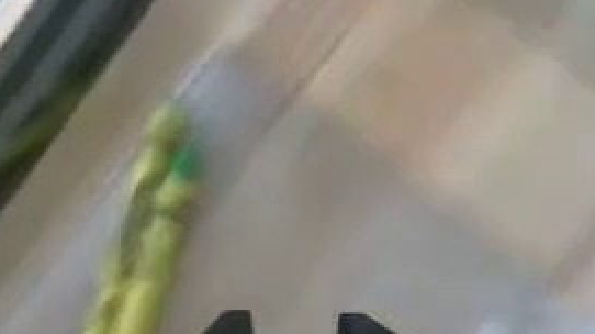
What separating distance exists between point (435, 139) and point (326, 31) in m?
0.04

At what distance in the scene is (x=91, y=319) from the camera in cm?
19.0

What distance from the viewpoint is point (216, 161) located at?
0.653ft

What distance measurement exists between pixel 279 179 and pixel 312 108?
0.02 meters

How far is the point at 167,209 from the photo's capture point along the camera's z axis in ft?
0.64

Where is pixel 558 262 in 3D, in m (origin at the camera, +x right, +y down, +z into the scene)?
(0.066, 0.025, 0.186)

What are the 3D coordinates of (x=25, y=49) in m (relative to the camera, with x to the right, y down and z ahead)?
(-0.077, -0.033, 0.196)

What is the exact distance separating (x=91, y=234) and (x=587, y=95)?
0.14 meters

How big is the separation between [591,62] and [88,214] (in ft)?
0.46

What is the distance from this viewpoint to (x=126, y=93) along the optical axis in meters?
0.20

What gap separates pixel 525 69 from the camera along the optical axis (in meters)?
0.19

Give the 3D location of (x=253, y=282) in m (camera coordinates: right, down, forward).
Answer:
(-0.012, 0.032, 0.193)

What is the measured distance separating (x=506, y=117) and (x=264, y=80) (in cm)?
6.5

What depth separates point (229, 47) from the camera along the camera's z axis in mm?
203

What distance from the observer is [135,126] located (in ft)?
0.67

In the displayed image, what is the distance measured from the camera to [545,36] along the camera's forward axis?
0.637 feet

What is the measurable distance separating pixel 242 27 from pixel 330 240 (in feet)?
0.21

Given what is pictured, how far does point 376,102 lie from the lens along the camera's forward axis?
7.74 inches
